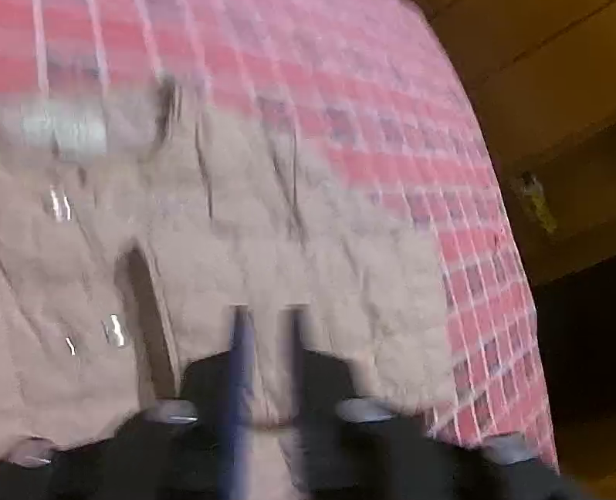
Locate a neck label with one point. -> 61,130
